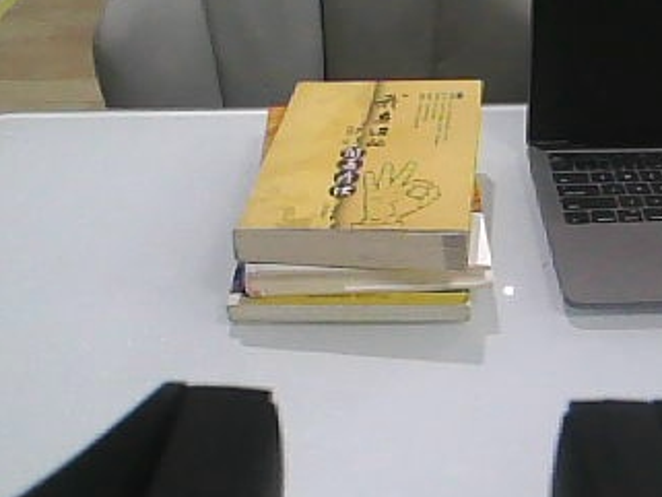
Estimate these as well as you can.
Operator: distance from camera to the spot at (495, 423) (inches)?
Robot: 22.1 inches
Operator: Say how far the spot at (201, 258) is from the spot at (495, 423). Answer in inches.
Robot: 9.9 inches
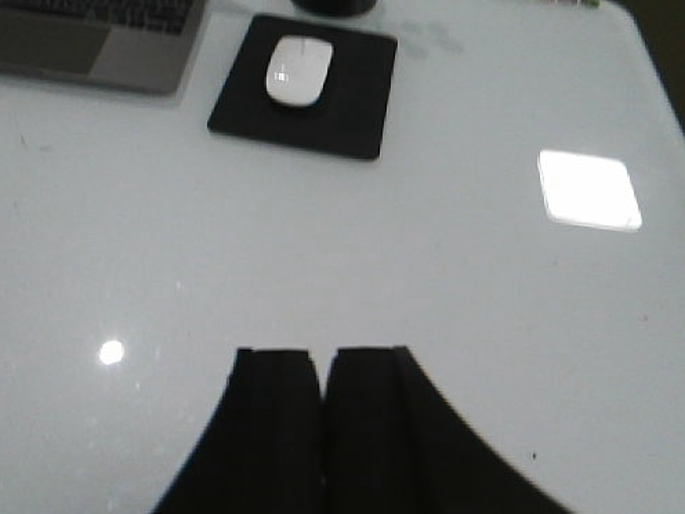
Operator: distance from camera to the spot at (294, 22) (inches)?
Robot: 29.9 inches
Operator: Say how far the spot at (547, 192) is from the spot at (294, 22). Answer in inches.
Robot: 13.5 inches
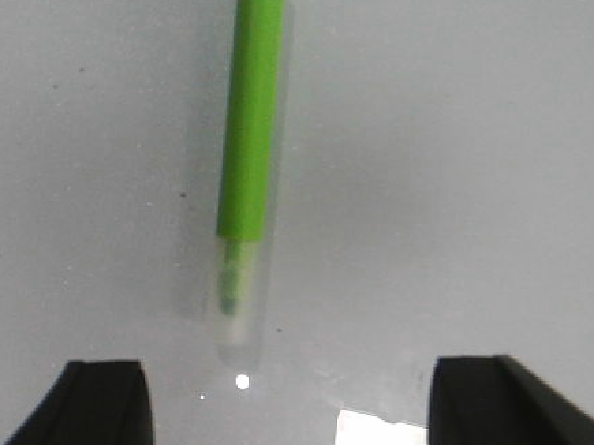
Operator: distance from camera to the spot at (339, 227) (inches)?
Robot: 9.3 inches
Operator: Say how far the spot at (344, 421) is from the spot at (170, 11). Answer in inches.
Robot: 6.1 inches
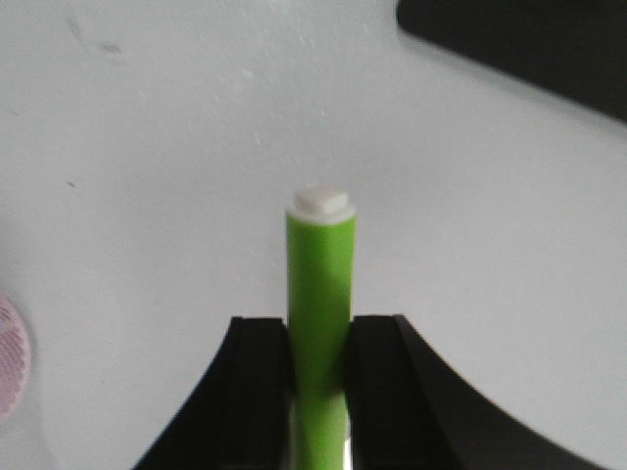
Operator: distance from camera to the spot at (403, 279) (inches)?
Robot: 9.3 inches
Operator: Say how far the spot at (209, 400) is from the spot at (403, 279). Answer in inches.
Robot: 6.4 inches
